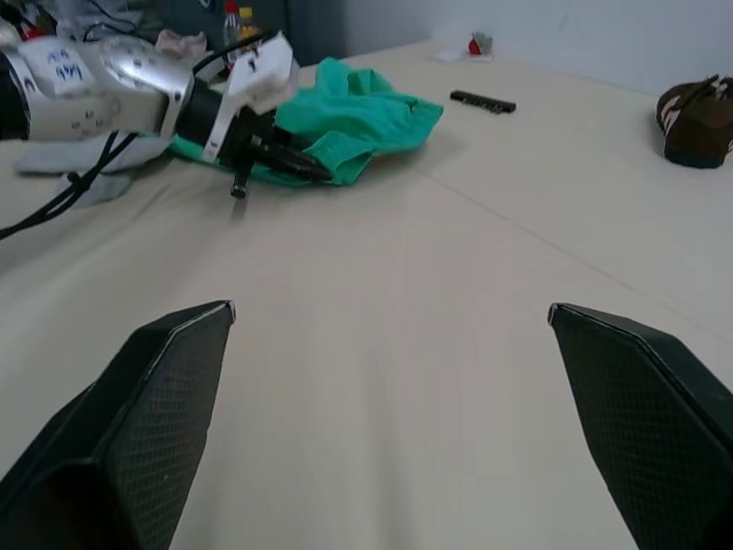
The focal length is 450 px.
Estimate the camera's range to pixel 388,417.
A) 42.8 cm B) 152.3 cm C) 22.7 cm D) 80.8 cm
C

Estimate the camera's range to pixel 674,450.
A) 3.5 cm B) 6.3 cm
B

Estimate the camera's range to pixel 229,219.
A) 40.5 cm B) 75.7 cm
A

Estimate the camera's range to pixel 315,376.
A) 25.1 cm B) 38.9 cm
A

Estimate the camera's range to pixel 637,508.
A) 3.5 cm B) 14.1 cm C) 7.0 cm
C

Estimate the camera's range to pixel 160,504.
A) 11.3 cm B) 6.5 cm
B

